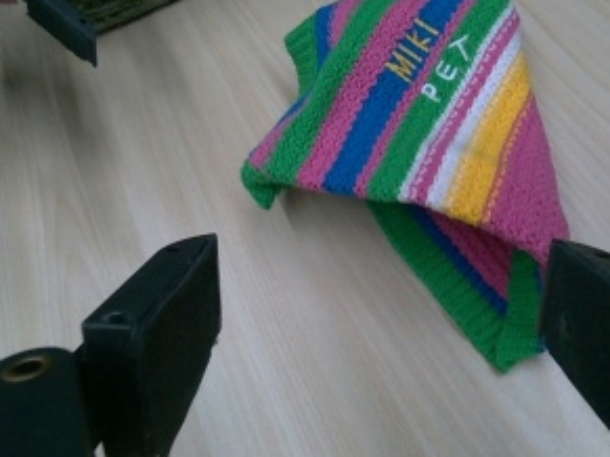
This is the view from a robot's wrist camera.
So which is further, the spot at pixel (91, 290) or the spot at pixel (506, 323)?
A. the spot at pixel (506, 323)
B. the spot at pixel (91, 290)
B. the spot at pixel (91, 290)
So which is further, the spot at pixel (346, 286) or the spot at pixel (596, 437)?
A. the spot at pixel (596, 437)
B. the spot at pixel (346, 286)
B. the spot at pixel (346, 286)
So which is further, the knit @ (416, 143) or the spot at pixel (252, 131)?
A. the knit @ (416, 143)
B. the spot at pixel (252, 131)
B. the spot at pixel (252, 131)
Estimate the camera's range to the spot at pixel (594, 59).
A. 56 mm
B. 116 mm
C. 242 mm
C. 242 mm
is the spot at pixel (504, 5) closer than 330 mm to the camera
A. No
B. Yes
B. Yes
